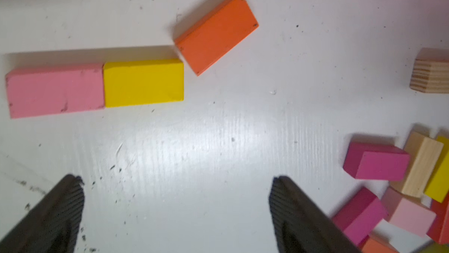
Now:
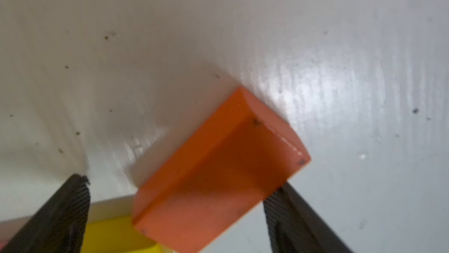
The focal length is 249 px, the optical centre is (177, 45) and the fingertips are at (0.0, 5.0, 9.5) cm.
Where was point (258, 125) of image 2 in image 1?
[242, 0]
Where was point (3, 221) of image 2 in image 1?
[91, 48]
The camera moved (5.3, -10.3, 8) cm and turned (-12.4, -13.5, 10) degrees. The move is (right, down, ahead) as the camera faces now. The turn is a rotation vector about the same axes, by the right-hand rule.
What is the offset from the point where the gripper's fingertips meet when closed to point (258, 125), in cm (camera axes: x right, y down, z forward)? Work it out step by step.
In image 1: (242, 0)
Lens distortion: small
With the camera's turn undone = (242, 0) rotated by (12.4, 13.5, -10) degrees = (302, -85)
Shift in y = -85 - 125 = -210 px
Pixels from centre = -85 - 45 = -130 px
Depth = (focal length * move down - pixels from centre * move ahead) / shift = (249 * (-10.3) - (-130) * 8) / (-210) = (-2564.7 - (-1040)) / (-210) = -1524.7 / (-210) = 7.3 cm
Right of the camera = (x - centre x) * depth / focal length = (258 - 177) * 7.3 / 249 = 2.4 cm
Down from the camera = (y - centre y) * depth / focal length = (125 - 45) * 7.3 / 249 = 2.3 cm
From the fingertips = (right, down, depth) - fingertips = (2.4, 2.3, 7.3) - (0.0, 5.0, 9.5) = (2.4, -2.7, -2.2) cm
Between the fingers? no
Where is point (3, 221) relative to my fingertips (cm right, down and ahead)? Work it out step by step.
In image 1: (91, 48)
Lens distortion: small
With the camera's turn undone = (91, 48) rotated by (12.4, 13.5, -10) degrees = (149, 4)
Shift in y = 4 - 221 = -217 px
Pixels from centre = 4 - 45 = -41 px
Depth = (focal length * move down - pixels from centre * move ahead) / shift = (249 * (-10.3) - (-41) * 8) / (-217) = (-2564.7 - (-328)) / (-217) = -2236.7 / (-217) = 10.3 cm
Right of the camera: about -7.2 cm
Down from the camera: about 6.8 cm
From the fingertips = (right, down, depth) - fingertips = (-7.2, 6.8, 10.3) - (0.0, 5.0, 9.5) = (-7.2, 1.8, 0.8) cm
Between the fingers? no
